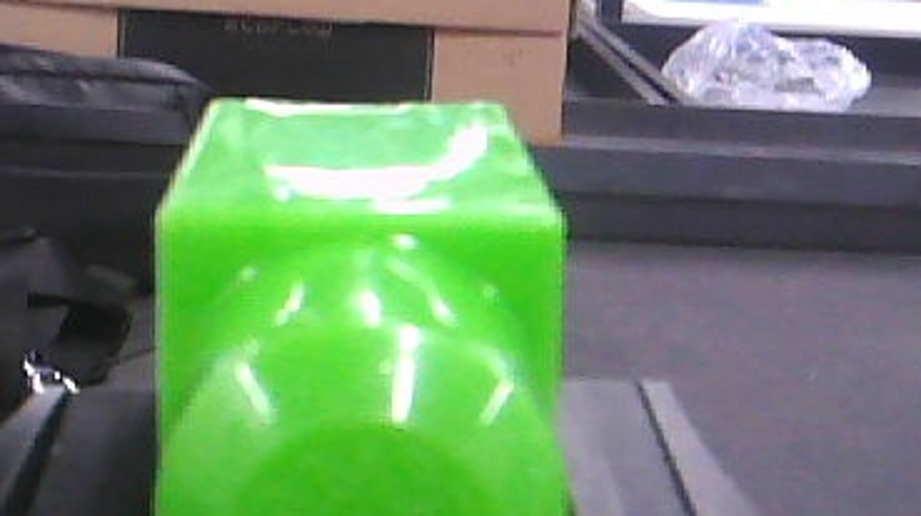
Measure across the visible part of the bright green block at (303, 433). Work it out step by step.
Actual size ≈ 2.7 cm
Edges: (158, 433), (555, 433)
Apparent size = 555 − 158 = 397 px
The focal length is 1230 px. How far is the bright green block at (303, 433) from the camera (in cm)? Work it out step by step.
Distance from the camera = focal length × actual size / apparent size = 1230 × 2.7 / 397 = 8.4 cm
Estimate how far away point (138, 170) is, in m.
0.81
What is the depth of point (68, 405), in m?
0.11
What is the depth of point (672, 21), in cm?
210.0
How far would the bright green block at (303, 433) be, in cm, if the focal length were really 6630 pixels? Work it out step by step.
Distance from the camera = focal length × actual size / apparent size = 6630 × 2.7 / 397 = 45.1 cm
